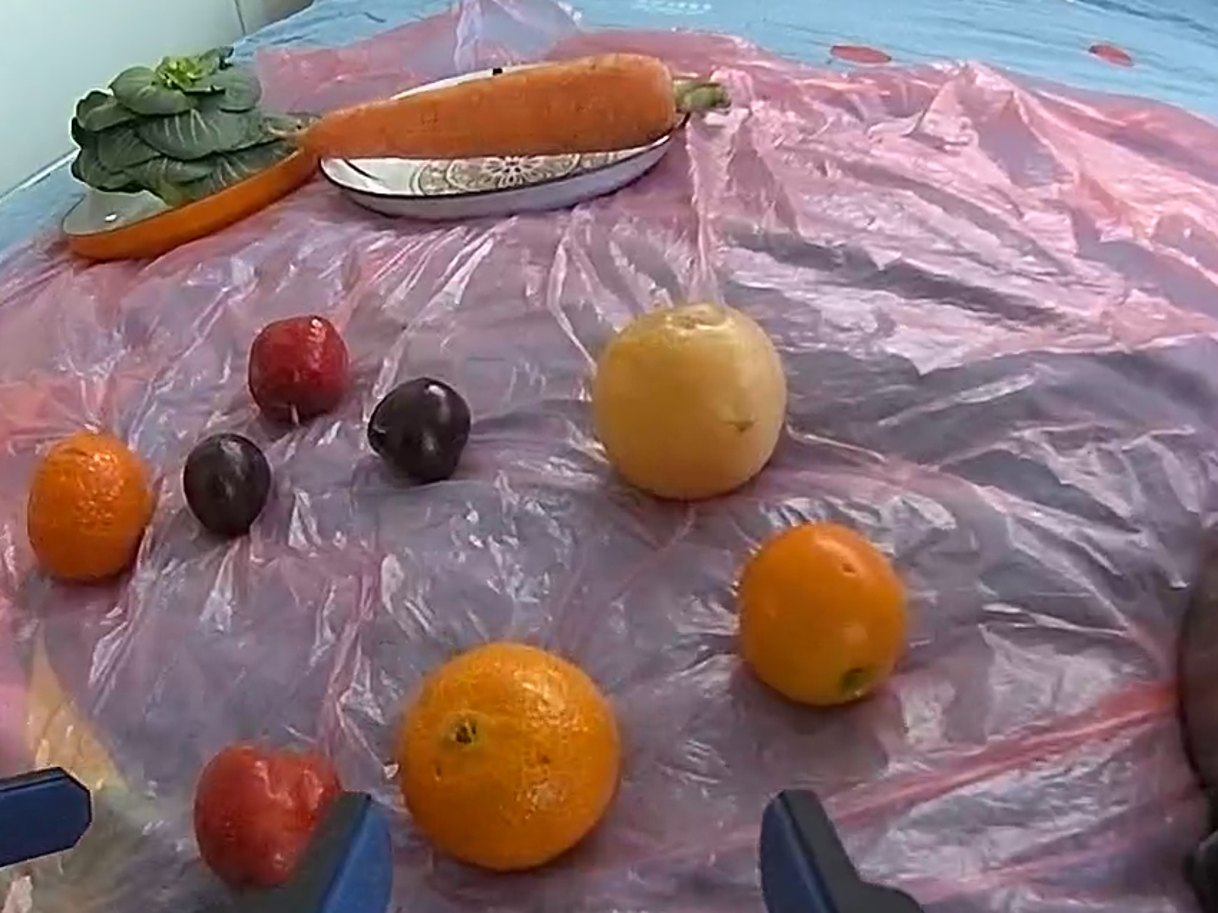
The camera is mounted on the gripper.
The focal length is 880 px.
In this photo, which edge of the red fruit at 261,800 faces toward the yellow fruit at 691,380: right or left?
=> Right.
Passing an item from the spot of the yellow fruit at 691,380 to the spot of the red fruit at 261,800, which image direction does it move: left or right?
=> Left.
